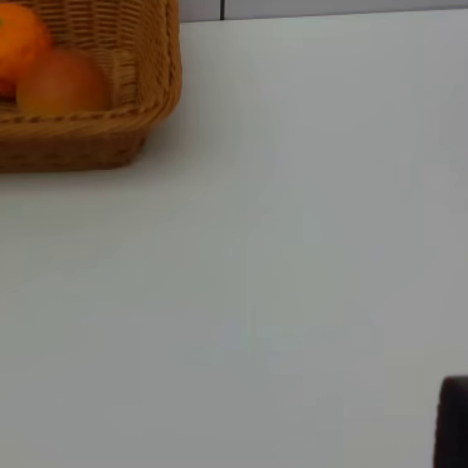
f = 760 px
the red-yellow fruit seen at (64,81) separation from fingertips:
423 mm
